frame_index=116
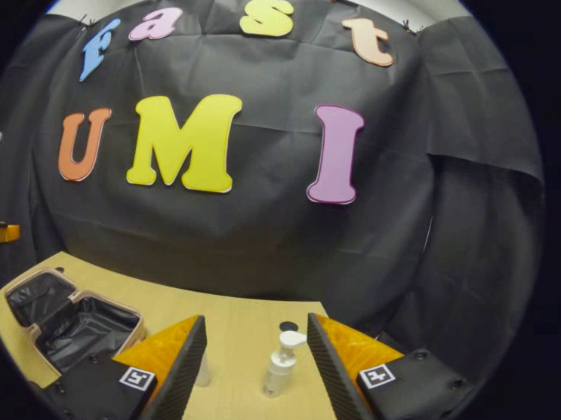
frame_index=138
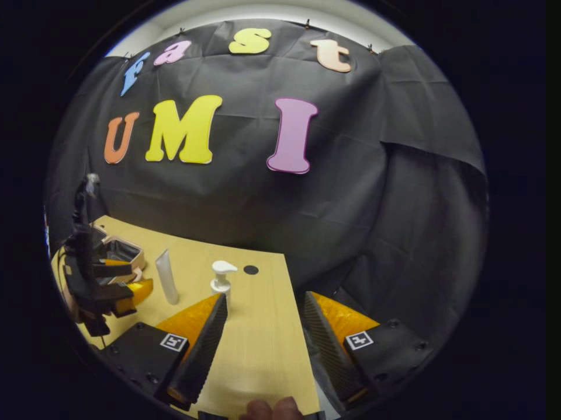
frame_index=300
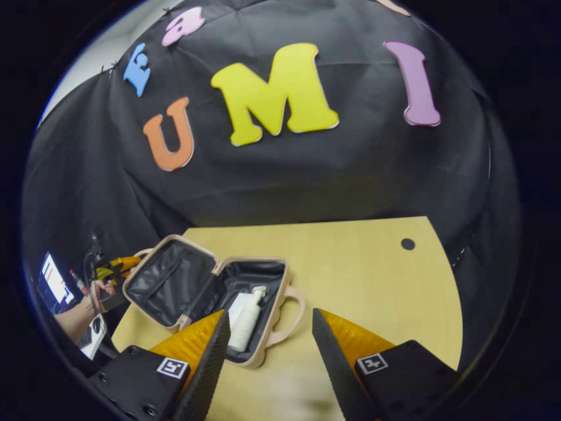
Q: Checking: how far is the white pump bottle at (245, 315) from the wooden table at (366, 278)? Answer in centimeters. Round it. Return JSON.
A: {"estimate_cm": 36}
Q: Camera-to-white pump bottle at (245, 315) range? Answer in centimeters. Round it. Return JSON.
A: {"estimate_cm": 46}
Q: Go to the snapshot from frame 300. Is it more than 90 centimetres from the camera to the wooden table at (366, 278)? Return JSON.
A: {"estimate": false}
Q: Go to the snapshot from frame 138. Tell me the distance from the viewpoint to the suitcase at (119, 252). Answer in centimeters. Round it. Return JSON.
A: {"estimate_cm": 51}
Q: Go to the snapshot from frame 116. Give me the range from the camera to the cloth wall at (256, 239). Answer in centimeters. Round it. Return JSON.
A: {"estimate_cm": 75}
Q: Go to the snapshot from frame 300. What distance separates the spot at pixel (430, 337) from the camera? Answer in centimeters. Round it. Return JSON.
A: {"estimate_cm": 32}
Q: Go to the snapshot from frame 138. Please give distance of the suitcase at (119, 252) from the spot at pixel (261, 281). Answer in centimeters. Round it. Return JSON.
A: {"estimate_cm": 56}
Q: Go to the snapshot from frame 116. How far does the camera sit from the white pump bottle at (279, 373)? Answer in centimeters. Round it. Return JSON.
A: {"estimate_cm": 35}
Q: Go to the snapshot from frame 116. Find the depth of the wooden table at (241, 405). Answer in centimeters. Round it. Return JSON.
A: {"estimate_cm": 34}
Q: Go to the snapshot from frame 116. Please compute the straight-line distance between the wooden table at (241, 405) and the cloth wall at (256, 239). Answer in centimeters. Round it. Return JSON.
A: {"estimate_cm": 53}
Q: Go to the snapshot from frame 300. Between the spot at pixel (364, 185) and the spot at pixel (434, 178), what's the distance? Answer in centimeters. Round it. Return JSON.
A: {"estimate_cm": 28}
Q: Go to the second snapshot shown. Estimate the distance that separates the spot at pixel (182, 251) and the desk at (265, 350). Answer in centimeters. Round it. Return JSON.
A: {"estimate_cm": 55}
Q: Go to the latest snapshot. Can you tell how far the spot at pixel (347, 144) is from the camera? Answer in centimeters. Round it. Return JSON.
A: {"estimate_cm": 64}
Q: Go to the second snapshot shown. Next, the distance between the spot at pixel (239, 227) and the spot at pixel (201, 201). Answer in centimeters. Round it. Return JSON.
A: {"estimate_cm": 21}
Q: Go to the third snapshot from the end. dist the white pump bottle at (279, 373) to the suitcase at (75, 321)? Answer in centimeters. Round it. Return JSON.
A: {"estimate_cm": 53}
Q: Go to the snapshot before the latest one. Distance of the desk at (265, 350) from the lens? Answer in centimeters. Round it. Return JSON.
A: {"estimate_cm": 35}
